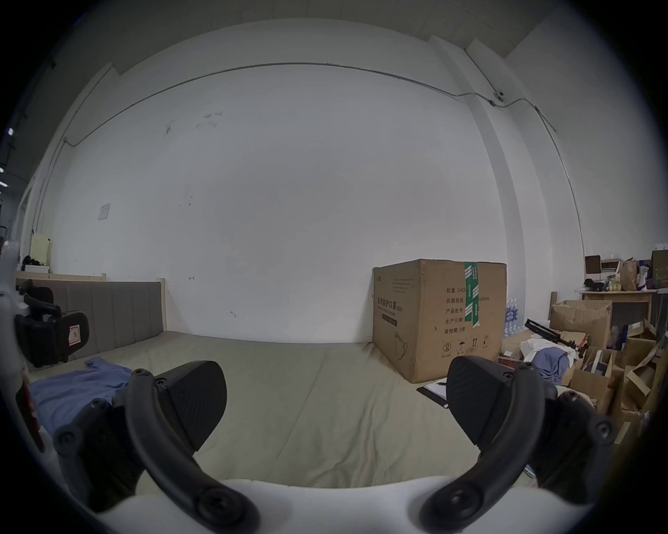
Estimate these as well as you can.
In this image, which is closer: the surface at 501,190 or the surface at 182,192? Of the surface at 501,190 and the surface at 182,192, the camera is closer to the surface at 182,192.
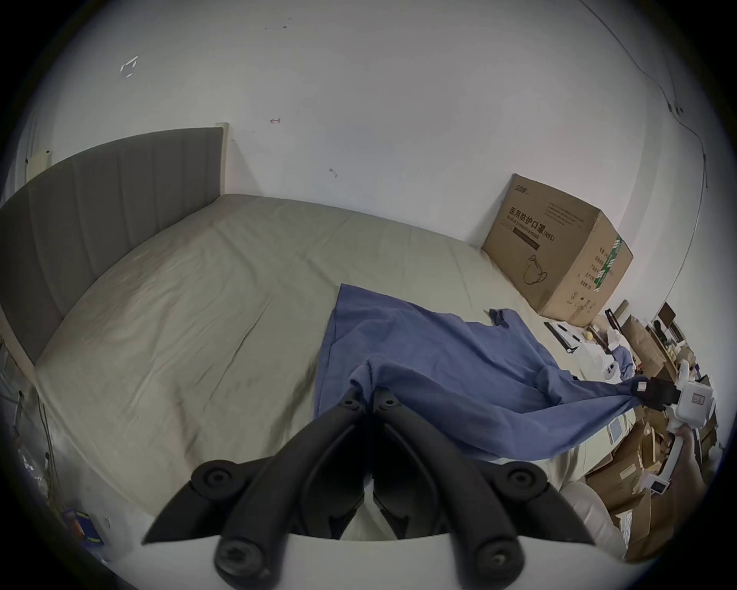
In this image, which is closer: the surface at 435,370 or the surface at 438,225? Of the surface at 435,370 and the surface at 438,225, the camera is closer to the surface at 435,370.
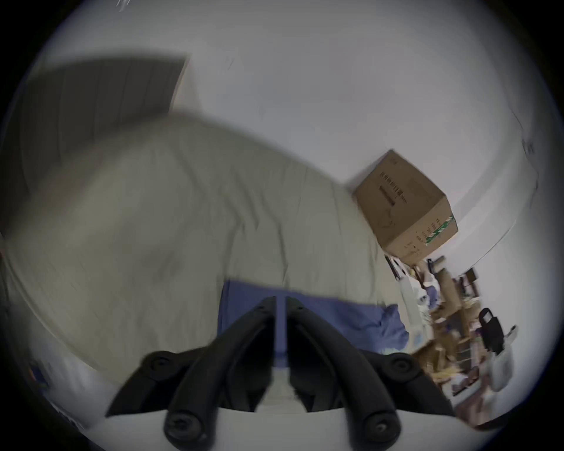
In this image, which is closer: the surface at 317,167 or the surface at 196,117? Of the surface at 317,167 and the surface at 196,117, the camera is closer to the surface at 196,117.
